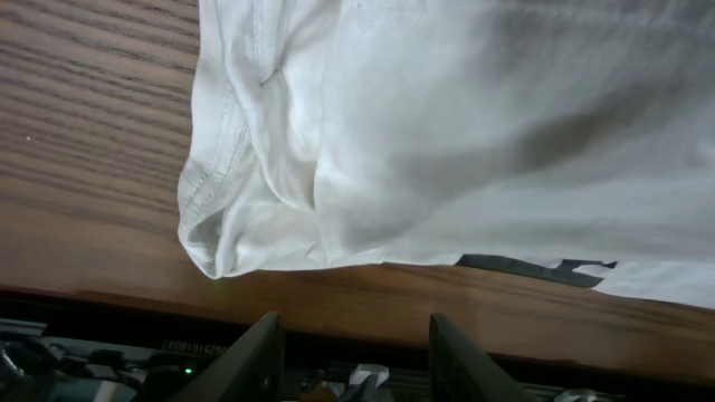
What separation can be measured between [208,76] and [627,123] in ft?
0.46

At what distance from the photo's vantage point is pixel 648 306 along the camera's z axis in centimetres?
23.6

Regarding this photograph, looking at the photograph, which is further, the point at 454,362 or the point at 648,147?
the point at 648,147

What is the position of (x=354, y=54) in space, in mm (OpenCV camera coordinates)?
(-1, -45, 110)

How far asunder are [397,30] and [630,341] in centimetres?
31.2

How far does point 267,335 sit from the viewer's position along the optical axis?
79 millimetres

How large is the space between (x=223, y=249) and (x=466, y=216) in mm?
107

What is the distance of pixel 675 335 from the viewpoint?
27.1cm

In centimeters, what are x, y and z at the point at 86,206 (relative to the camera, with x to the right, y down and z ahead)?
(-13.4, 0.2, 17.7)

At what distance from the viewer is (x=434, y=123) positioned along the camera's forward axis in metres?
0.12

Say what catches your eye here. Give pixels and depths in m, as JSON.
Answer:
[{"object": "T-shirt", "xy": [447, 133], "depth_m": 0.127}]

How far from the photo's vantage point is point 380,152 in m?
0.13

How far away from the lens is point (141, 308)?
0.866 ft

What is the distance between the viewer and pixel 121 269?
0.22 metres

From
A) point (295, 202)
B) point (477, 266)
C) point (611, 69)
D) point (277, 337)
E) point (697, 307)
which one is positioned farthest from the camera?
point (697, 307)

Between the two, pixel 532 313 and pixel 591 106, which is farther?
pixel 532 313

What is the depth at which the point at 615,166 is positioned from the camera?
129 millimetres

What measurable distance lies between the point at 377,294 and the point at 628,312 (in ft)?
0.57
